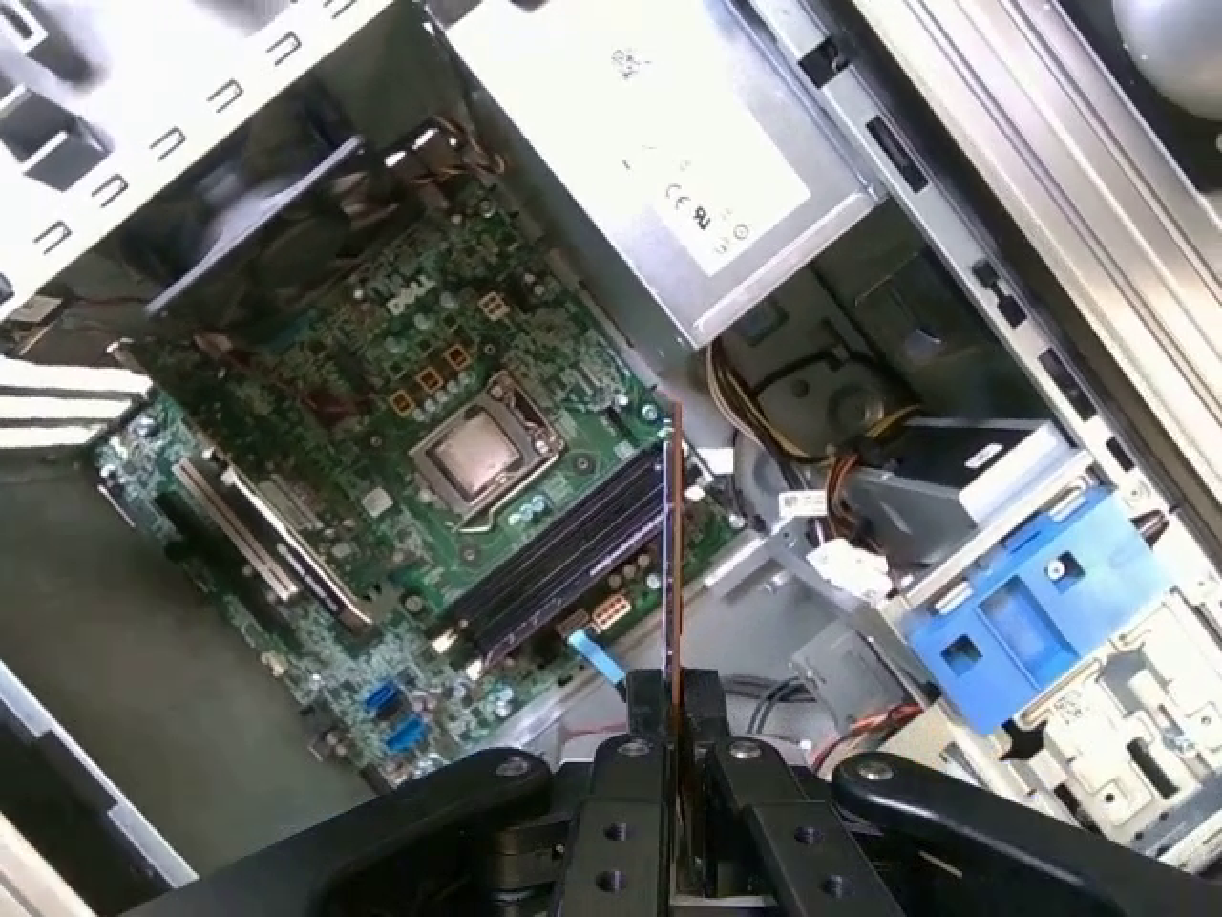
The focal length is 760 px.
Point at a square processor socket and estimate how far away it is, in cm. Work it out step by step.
Pixel: (499, 440)
Edge pixels: (437, 493), (536, 409)
Size in the image = √((536 − 437)² + (493 − 409)²) = 130 px
Actual size ≈ 6.6 cm
Distance from the camera = focal length × actual size ÷ size in the image = 760 × 6.6 ÷ 130 = 38.6 cm
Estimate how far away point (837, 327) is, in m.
0.40
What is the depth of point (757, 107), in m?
0.24
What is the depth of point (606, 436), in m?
0.39
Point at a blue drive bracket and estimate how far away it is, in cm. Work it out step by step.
Pixel: (1062, 583)
Edge pixels: (939, 684), (1134, 527)
Size in the image = √((1134 − 939)² + (684 − 527)²) = 250 px
Actual size ≈ 8.1 cm
Distance from the camera = focal length × actual size ÷ size in the image = 760 × 8.1 ÷ 250 = 24.6 cm
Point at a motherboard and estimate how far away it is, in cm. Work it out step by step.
Pixel: (405, 488)
Edge pixels: (218, 606), (605, 331)
Size in the image = √((605 − 218)² + (606 − 331)²) = 475 px
Actual size ≈ 24.7 cm
Distance from the camera = focal length × actual size ÷ size in the image = 760 × 24.7 ÷ 475 = 39.5 cm
